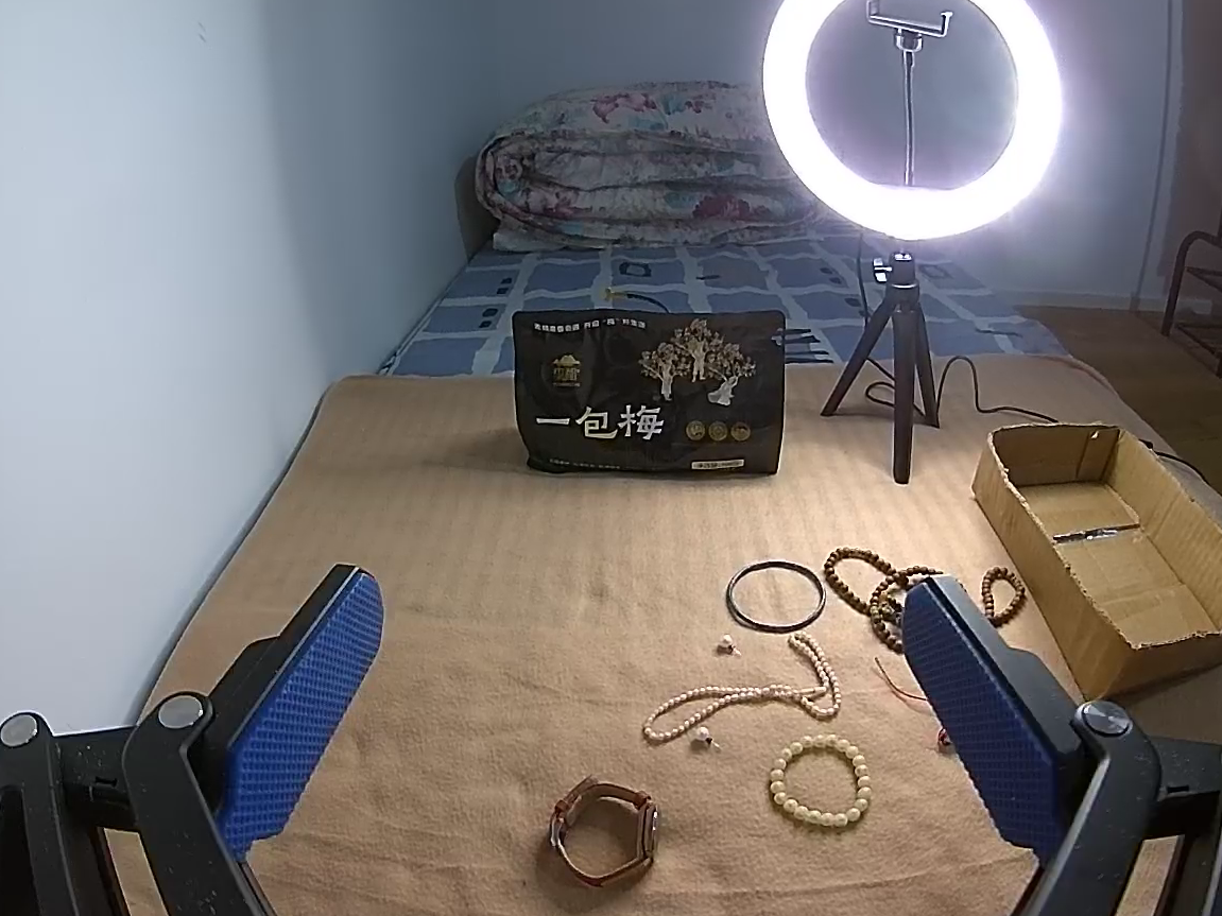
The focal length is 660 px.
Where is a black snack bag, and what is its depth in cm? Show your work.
Location: (648, 392)
Opposite edges: (514, 391), (784, 394)
Size in pixels = sqrt((784 - 514)^2 + (394 - 391)^2) = 270 px
Physical size: about 23.6 cm
Depth = focal length * physical size / size in pixels = 660 * 23.6 / 270 = 57.7 cm
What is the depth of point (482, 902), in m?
0.25
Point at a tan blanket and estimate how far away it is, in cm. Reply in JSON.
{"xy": [474, 550], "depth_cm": 49.9}
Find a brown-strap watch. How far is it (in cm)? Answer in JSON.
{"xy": [601, 830], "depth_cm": 29.2}
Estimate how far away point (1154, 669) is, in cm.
29.0
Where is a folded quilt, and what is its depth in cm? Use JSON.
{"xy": [633, 170], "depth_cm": 124.6}
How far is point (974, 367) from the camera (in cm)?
76.3
